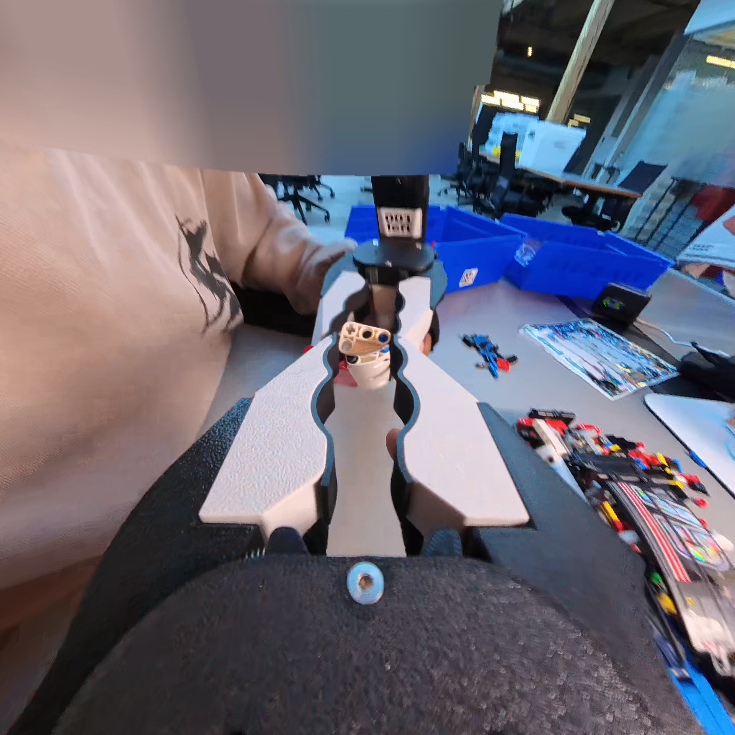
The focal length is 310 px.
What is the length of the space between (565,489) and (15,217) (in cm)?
22.0

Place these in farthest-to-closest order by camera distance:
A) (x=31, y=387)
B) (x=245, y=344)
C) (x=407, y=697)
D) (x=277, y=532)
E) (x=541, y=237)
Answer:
(x=541, y=237), (x=245, y=344), (x=31, y=387), (x=277, y=532), (x=407, y=697)

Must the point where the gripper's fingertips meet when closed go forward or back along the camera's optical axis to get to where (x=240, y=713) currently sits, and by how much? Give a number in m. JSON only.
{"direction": "back", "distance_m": 0.115}

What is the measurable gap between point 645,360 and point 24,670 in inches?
28.01

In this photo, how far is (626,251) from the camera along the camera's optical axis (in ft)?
2.32

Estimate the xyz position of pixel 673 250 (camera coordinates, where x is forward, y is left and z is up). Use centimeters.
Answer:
(403.7, -400.6, 152.6)

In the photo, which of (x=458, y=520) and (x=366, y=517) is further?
(x=366, y=517)

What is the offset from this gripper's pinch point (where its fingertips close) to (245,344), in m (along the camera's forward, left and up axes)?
(0.216, 0.146, 0.013)

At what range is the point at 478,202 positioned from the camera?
13.884 ft

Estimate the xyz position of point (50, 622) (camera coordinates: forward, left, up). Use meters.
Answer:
(0.163, 0.168, -0.135)

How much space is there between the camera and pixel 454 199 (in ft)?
15.91

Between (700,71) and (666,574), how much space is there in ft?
22.23

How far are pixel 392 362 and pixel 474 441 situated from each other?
5.5cm

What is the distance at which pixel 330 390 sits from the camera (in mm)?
103

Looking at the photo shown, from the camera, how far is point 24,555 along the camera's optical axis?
0.14 m

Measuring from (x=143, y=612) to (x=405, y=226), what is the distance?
0.29m

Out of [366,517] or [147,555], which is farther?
[366,517]

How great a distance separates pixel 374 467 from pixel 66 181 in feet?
0.86

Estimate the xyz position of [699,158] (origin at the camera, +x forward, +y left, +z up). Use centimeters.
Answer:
(378.4, -408.0, 256.8)

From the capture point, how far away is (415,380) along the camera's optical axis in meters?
0.10

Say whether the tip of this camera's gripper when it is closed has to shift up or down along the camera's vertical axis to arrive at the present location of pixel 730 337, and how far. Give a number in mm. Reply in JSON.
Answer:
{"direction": "up", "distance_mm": 46}

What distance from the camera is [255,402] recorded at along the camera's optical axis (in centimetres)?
9.3

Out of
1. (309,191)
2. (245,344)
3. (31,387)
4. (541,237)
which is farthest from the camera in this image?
(309,191)

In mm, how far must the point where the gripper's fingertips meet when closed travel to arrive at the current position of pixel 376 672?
125

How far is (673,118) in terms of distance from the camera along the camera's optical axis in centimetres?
414.4

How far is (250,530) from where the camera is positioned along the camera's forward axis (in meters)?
0.06

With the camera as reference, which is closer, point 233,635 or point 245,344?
point 233,635
